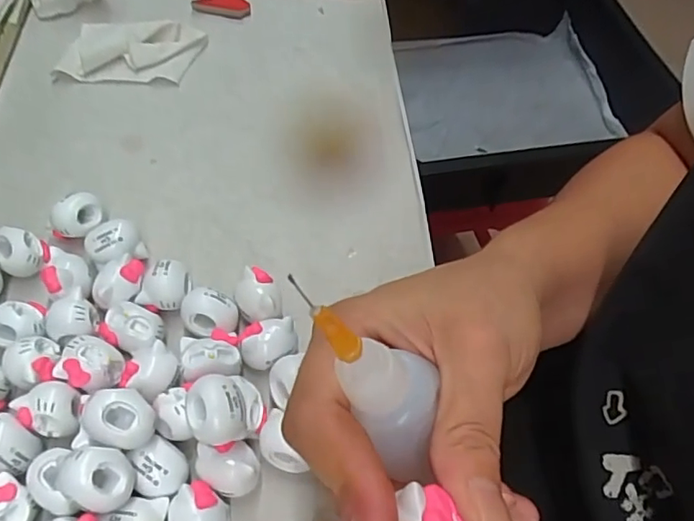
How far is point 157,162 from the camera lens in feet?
1.01

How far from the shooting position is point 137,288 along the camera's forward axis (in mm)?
252

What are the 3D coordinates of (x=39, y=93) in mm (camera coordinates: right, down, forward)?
(-184, -99, 336)

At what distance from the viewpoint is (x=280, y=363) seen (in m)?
0.23

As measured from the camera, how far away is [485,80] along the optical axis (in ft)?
2.42

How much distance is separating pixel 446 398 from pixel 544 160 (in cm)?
48.2

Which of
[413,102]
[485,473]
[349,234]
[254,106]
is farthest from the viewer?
[413,102]

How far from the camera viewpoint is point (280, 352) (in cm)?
23.9

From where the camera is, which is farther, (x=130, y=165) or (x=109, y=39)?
(x=109, y=39)

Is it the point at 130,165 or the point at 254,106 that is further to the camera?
the point at 254,106

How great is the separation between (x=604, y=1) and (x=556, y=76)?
12.7cm

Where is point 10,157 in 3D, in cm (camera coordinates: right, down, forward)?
(-18.6, -5.6, 30.8)

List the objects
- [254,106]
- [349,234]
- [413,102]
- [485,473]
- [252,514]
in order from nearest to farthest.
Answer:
[485,473] → [252,514] → [349,234] → [254,106] → [413,102]

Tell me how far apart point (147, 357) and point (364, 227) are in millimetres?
127

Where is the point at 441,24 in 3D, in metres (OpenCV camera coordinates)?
(0.122, -0.304, 0.748)

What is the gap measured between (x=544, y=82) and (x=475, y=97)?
10.4cm

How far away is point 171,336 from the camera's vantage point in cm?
25.6

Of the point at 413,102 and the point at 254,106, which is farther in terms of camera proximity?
the point at 413,102

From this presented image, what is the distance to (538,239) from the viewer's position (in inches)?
8.90

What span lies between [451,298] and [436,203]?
42.9 centimetres

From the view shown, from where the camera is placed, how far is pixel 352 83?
0.36m

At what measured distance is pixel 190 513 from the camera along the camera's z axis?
19.5 cm

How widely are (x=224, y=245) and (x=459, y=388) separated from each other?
17.0cm
